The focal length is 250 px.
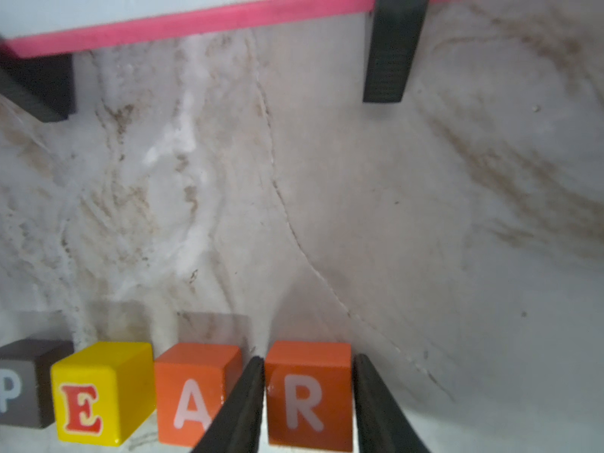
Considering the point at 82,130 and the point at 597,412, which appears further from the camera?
the point at 82,130

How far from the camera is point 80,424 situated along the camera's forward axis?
0.331 ft

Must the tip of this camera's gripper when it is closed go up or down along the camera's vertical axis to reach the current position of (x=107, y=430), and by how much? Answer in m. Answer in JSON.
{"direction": "down", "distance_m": 0.022}

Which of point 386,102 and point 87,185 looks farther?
point 87,185

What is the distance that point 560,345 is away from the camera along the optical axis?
0.08 metres

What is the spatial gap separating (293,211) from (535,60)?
0.09 meters

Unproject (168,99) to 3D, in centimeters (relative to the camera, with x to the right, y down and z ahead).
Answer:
(-5.6, -4.9, 10.8)

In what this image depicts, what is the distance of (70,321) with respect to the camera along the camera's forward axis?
0.408 feet

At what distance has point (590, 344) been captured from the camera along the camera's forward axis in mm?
81

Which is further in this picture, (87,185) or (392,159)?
(87,185)

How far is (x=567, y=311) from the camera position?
0.269ft

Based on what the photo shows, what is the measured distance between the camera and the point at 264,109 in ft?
0.33

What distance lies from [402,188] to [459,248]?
2.8 centimetres

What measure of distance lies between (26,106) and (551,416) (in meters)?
0.23

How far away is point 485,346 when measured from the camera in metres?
0.09

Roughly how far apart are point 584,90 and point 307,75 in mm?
91

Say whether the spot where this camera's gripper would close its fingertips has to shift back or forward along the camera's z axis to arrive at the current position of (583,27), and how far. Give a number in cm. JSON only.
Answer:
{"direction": "back", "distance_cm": 1.8}

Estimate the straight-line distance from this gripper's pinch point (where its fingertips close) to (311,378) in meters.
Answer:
0.01

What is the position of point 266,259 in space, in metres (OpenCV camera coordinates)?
(-0.014, 0.012, 0.103)

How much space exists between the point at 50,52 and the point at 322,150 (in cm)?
10.3

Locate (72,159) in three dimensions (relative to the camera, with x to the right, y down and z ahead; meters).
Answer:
(-0.105, -0.029, 0.119)

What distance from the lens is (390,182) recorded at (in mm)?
91

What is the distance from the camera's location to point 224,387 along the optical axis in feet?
0.30

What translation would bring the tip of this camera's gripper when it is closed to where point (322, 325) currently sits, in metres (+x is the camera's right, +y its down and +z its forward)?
(0.004, -0.014, 0.004)

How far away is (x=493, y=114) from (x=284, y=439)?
4.84 inches
